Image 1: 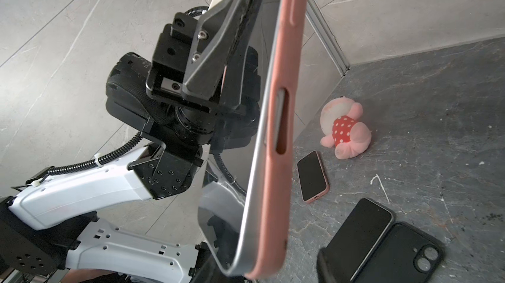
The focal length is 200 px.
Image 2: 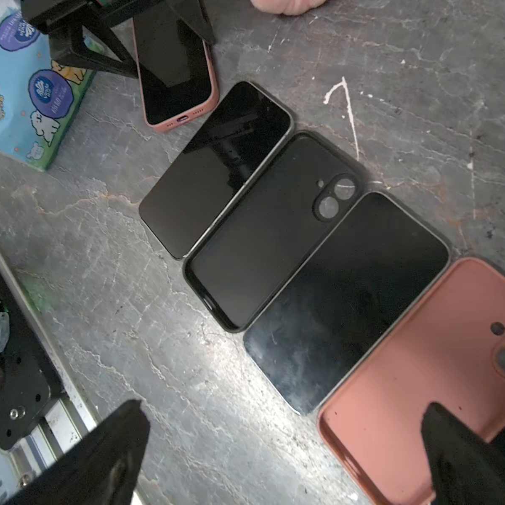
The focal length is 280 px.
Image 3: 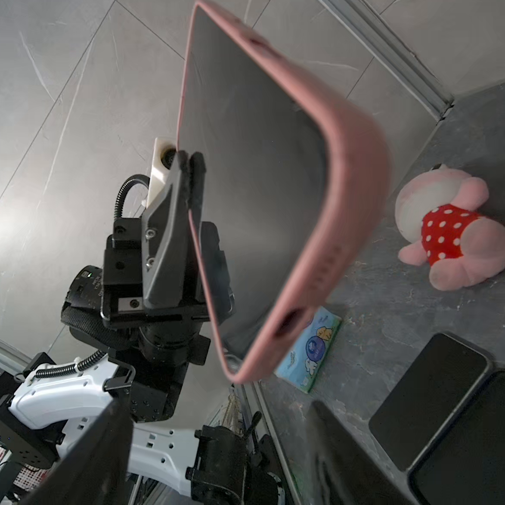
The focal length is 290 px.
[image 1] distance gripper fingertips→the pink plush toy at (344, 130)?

41.1 centimeters

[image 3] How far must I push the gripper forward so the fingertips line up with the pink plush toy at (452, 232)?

25.9 centimeters

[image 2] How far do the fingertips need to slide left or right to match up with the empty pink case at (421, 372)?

right 8.6 centimeters

